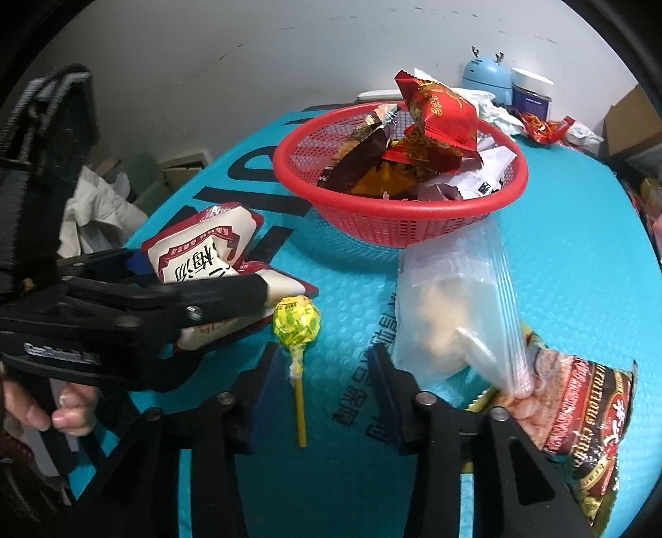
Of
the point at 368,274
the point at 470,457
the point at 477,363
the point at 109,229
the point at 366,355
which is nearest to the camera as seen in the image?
the point at 470,457

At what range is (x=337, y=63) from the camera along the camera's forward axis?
35.8 cm

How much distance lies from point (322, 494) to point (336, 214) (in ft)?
0.472

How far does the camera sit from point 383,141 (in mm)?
130

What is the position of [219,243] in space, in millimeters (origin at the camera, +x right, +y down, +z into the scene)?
(-56, -20, 125)

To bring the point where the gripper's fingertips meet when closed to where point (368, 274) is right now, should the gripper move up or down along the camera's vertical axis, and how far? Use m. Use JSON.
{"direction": "up", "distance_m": 0.041}

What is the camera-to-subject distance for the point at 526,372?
0.231ft

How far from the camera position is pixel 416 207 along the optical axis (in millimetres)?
101

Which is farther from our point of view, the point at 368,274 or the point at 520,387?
the point at 368,274

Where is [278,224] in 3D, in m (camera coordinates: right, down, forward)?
(-0.040, -0.048, 0.205)

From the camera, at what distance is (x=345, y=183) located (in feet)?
0.510

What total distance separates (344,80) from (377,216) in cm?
46.0

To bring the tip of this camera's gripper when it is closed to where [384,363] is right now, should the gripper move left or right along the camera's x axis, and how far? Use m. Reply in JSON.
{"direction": "right", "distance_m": 0.023}

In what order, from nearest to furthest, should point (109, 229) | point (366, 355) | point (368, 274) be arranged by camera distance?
point (366, 355), point (368, 274), point (109, 229)

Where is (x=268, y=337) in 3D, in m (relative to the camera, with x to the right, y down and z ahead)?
(-0.034, 0.033, 0.147)

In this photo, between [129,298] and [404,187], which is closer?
[129,298]

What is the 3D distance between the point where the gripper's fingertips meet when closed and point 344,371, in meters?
0.013

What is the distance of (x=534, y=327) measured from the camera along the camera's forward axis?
109 millimetres

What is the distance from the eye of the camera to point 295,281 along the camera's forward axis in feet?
0.467

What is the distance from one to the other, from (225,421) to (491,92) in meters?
0.450

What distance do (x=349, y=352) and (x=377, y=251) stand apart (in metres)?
0.071

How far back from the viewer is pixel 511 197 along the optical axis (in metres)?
0.098

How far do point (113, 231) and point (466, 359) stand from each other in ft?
2.462

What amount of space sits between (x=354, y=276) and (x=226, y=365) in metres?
0.097

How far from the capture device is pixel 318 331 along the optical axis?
14.2 centimetres

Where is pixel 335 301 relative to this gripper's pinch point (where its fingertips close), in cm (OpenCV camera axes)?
(0.4, -2.5, 2.2)

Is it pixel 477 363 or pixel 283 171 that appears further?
pixel 283 171
